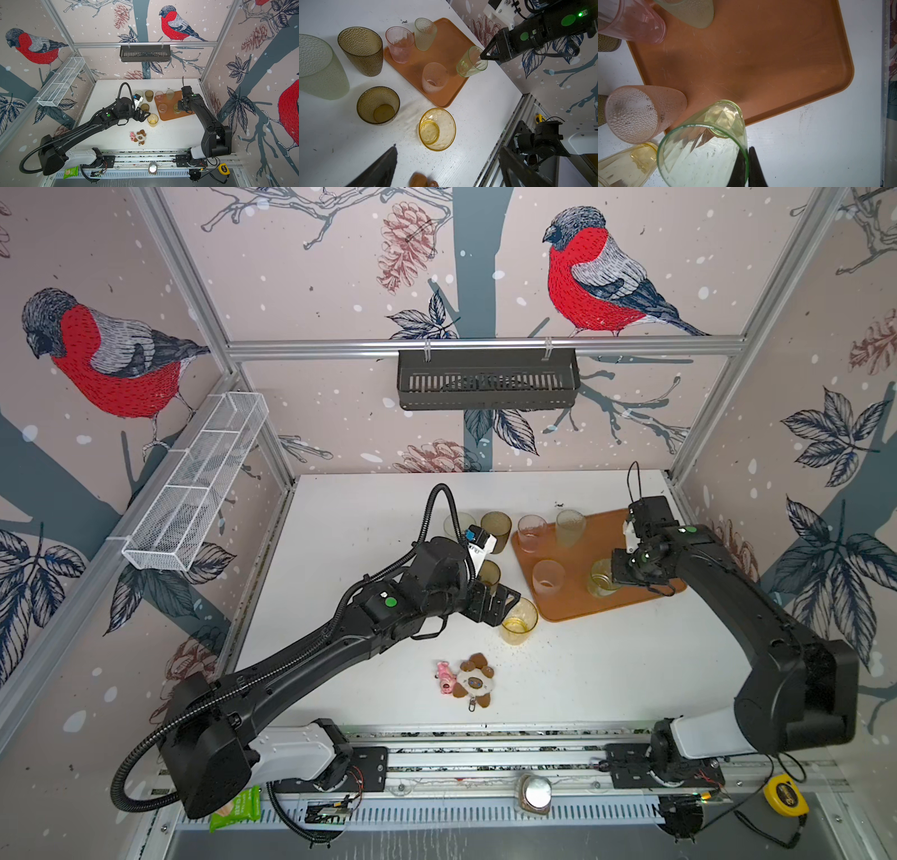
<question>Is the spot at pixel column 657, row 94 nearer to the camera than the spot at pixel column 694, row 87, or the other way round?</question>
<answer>The spot at pixel column 694, row 87 and the spot at pixel column 657, row 94 differ in depth, and the closer of them is the spot at pixel column 657, row 94.</answer>
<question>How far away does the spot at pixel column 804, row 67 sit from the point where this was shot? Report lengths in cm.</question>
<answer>From the viewpoint of this photo, the spot at pixel column 804, row 67 is 20.1 cm away.</answer>
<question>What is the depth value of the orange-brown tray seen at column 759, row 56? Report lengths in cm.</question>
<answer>The camera sees the orange-brown tray seen at column 759, row 56 at a depth of 20.1 cm.</answer>
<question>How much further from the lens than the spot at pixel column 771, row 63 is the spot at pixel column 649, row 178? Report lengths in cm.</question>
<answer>Seen from the camera, the spot at pixel column 649, row 178 lies further off than the spot at pixel column 771, row 63 by about 3.4 cm.</answer>
